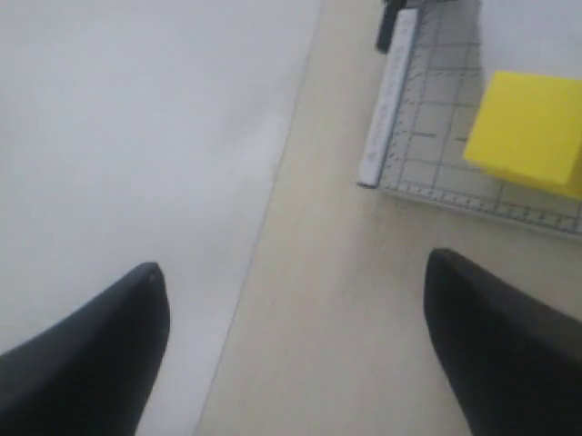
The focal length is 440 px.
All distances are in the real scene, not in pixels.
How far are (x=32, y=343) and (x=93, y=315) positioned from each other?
12 millimetres

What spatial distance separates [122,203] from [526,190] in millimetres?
329

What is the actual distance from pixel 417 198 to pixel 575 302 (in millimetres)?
130

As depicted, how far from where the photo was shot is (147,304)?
104 millimetres

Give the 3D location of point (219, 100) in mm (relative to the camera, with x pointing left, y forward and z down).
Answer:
(66, 443, -99)

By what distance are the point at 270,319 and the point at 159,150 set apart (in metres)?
0.219

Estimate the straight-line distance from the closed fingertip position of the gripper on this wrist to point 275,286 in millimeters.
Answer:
375

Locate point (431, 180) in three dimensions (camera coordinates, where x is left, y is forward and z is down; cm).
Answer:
(-11.9, 35.7, -1.4)

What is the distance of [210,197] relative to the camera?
18.44 inches

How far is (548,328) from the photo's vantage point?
0.082 metres

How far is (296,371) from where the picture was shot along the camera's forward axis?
452 mm

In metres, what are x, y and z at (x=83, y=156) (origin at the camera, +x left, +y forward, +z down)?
(0.165, 0.361, -0.034)

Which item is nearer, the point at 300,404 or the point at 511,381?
the point at 511,381

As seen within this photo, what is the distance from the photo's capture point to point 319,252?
46.0 cm

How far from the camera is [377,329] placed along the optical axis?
0.404 meters

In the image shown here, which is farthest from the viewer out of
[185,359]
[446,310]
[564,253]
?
[185,359]

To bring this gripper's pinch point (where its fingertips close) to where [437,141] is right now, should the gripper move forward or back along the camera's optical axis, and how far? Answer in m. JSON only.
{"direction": "forward", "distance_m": 0.239}

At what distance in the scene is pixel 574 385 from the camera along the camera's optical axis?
61mm

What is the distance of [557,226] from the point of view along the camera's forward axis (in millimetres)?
296

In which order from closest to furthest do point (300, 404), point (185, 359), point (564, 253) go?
point (564, 253) < point (300, 404) < point (185, 359)

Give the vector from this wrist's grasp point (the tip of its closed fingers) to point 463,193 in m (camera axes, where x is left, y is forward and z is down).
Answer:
(-0.138, 0.218, -0.032)

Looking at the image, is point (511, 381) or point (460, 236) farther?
point (460, 236)

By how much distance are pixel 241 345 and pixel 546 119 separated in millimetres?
387

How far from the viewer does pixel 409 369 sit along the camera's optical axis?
0.379m

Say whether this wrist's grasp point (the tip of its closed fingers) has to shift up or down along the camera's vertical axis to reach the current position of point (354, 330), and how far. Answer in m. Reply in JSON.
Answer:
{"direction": "down", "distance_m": 0.098}

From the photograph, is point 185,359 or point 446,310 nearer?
point 446,310

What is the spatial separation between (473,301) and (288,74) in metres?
0.442
